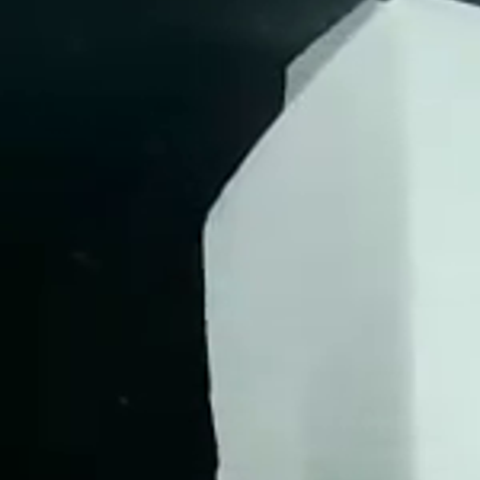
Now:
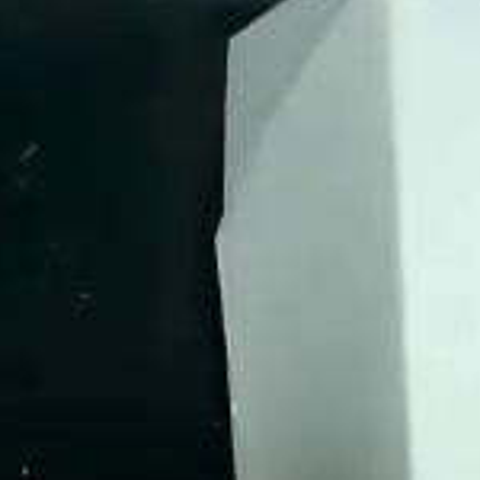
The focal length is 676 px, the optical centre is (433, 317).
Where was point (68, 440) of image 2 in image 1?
[138, 374]
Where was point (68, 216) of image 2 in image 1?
[152, 197]
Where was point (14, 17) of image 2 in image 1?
[114, 45]
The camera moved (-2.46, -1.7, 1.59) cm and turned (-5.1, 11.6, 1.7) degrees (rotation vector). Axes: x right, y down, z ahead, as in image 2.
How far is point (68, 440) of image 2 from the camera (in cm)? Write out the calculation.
Same point in image 1: (138, 374)
Lens distortion: too large to triangulate
Depth by eye ≈ 9.8 cm
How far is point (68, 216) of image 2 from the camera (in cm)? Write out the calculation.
Same point in image 1: (152, 197)
Lens distortion: too large to triangulate
Depth by eye ≈ 9.6 cm
